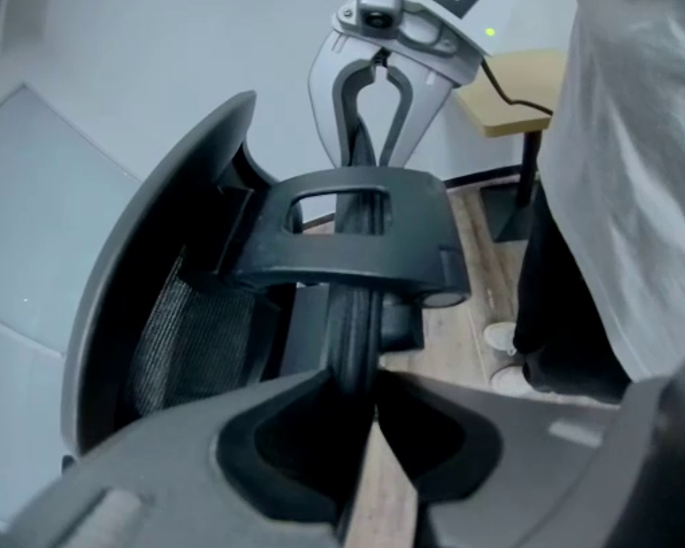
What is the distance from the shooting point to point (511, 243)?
2.782ft

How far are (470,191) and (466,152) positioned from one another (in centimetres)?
24.2

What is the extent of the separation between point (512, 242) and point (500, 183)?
0.420m

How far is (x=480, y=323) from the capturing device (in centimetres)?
81.0

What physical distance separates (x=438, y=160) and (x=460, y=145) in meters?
0.143

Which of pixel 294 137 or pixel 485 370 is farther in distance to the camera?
pixel 294 137

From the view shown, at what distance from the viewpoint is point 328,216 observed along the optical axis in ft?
4.553

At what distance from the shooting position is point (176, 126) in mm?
779

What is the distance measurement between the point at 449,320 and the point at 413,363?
26.9 cm

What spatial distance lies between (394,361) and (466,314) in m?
0.418

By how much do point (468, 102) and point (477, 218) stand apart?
73.1cm

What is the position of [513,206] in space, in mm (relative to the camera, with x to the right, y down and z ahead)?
(920, -365, 868)

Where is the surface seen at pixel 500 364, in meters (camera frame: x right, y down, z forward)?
(0.684, 0.395, 0.706)

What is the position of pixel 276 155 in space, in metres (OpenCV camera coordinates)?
(-0.363, -0.650, 0.986)

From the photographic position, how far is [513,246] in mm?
836

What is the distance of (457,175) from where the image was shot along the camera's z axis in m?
1.048

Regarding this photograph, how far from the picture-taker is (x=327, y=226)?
144.5 centimetres

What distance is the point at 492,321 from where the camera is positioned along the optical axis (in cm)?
78.2

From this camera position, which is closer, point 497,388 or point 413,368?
point 497,388

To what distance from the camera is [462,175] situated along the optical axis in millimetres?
1041
